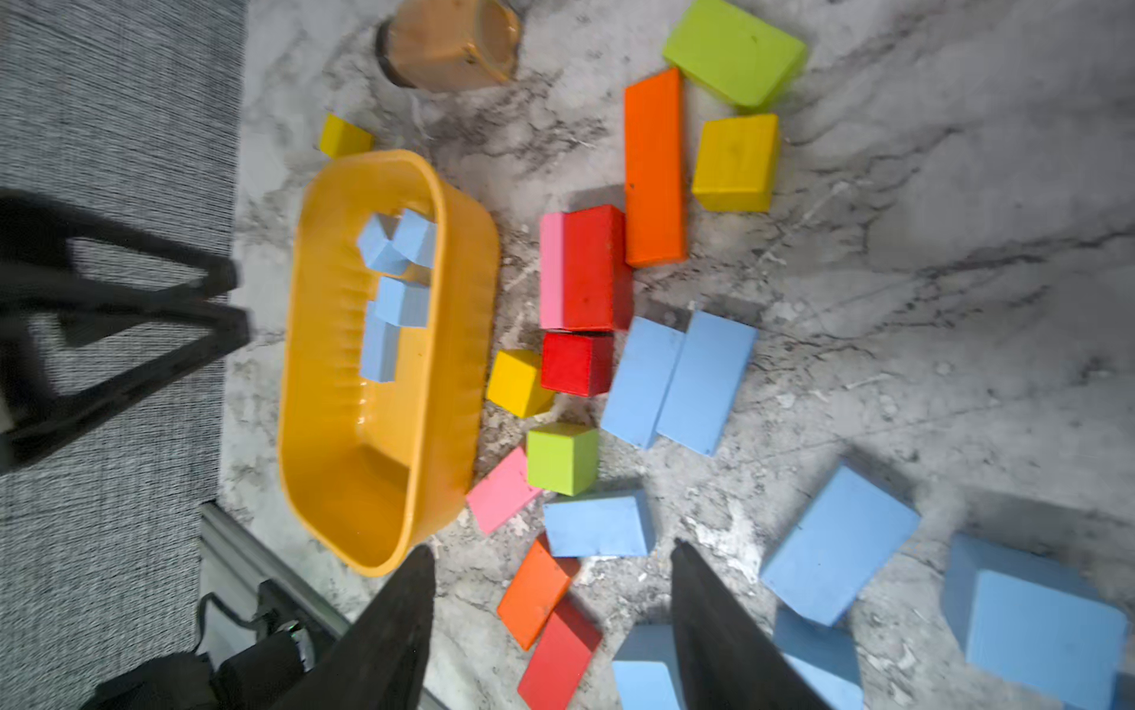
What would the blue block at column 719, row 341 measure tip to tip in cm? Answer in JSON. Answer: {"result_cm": 6.0}
